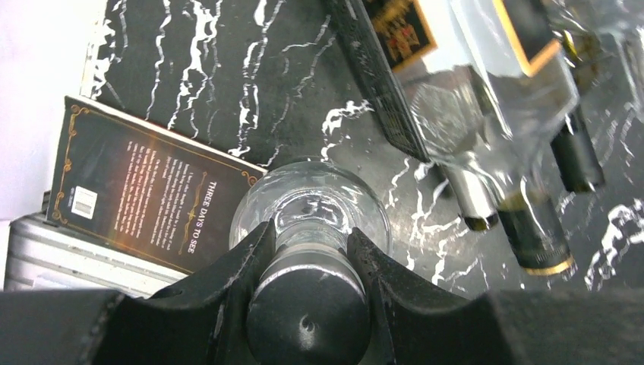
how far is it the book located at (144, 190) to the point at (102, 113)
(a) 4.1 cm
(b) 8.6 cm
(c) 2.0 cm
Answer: b
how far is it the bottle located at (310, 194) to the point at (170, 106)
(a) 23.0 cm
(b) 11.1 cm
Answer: a
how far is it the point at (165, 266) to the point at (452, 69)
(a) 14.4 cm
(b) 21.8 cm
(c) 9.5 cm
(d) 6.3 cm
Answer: a
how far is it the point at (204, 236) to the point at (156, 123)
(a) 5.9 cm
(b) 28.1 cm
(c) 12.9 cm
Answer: c
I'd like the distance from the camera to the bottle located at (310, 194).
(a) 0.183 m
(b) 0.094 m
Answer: a
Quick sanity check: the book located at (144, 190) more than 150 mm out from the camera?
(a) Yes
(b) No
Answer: a
